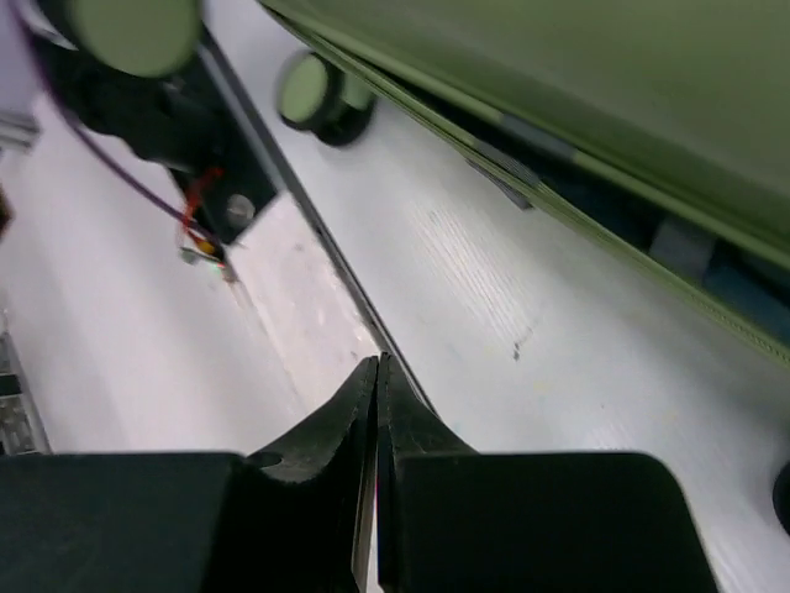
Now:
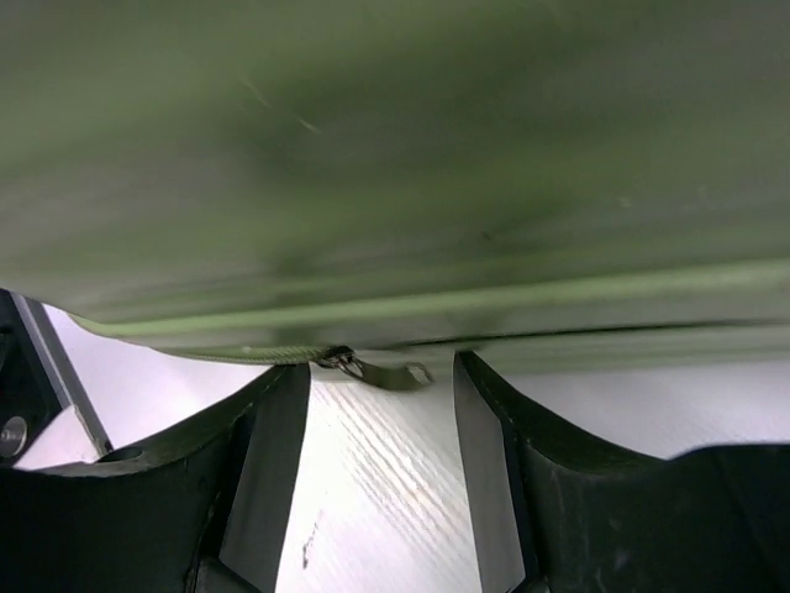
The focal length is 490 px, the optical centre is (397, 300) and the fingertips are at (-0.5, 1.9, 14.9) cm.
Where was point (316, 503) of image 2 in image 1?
[533, 311]
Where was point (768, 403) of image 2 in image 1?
out of view
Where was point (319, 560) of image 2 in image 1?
[529, 358]
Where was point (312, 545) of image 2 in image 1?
[525, 344]
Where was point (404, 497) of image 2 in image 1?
[619, 318]
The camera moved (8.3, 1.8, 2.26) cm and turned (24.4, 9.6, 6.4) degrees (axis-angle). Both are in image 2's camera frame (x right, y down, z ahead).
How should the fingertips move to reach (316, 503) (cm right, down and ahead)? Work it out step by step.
Same point in image 1: (533, 311)
Lens distortion: small
With the camera's turn undone = (533, 311) rotated by (-24.4, -9.6, -6.4) degrees = (469, 519)
Disparity in x = 469 - 316 = 153 px
Pixels from centre = 469 - 397 = 72 px
Depth = (focal length * move right - pixels from centre * move ahead) / disparity = (490 * 8.3 - 72 * 2.26) / 153 = (4067 - 162.72) / 153 = 3904.28 / 153 = 25.5 cm
Right of the camera = (x - centre x) * depth / focal length = (316 - 397) * 25.5 / 490 = -4.2 cm
Down from the camera = (y - centre y) * depth / focal length = (503 - 300) * 25.5 / 490 = 10.6 cm
From the fingertips = (right, down, depth) - fingertips = (-4.2, 10.6, 25.5) - (-0.5, 1.9, 14.9) = (-3.7, 8.7, 10.6) cm
Would the fingertips close on that exact spot? no
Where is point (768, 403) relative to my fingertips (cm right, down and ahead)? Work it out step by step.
Same point in image 1: out of view, so can't triangulate
Estimated depth: about 19.4 cm
Right of the camera: about 14.9 cm
Down from the camera: about 4.2 cm
From the fingertips = (right, down, depth) - fingertips = (14.9, 4.2, 19.4) - (-0.5, 1.9, 14.9) = (15.4, 2.3, 4.5) cm
Would the fingertips close on that exact spot? no
